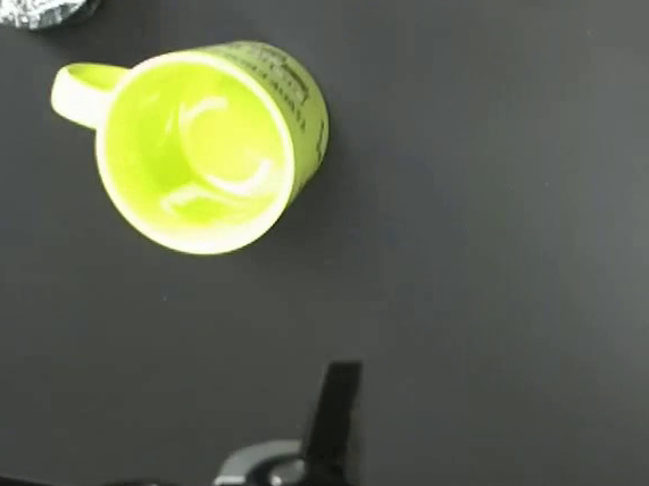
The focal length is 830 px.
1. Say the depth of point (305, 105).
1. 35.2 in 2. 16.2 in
2
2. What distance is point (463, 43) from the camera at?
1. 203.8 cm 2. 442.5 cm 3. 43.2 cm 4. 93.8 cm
3
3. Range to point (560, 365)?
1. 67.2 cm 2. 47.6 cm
2
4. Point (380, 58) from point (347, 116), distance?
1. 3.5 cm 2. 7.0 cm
1
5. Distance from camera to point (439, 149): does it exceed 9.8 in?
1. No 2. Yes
2
